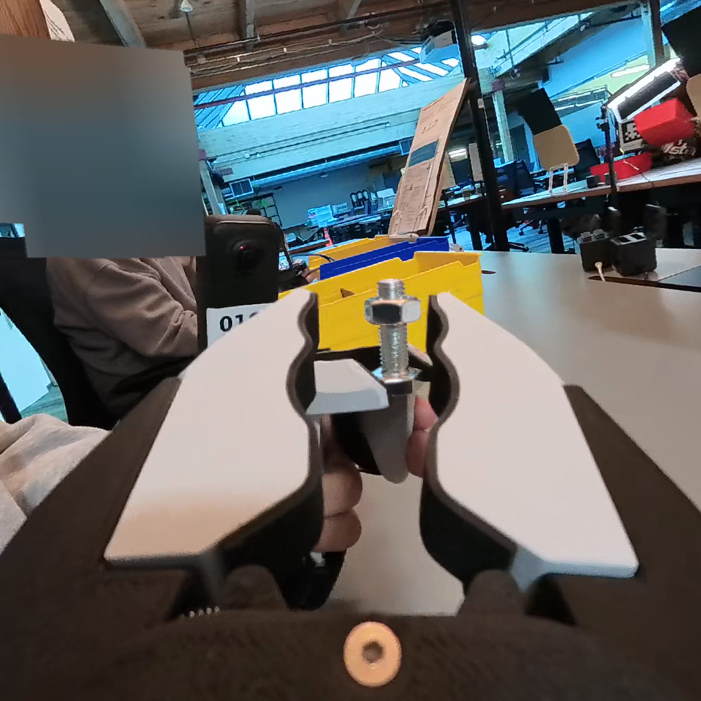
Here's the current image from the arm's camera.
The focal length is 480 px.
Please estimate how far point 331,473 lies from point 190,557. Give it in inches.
Roughly 6.7 in.

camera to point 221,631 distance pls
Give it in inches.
Depth: 2.2 in.

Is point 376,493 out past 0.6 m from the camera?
no

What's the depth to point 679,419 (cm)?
Somewhere near 32.5 cm.

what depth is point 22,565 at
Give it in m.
The depth is 0.066 m.

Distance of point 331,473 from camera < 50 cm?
yes

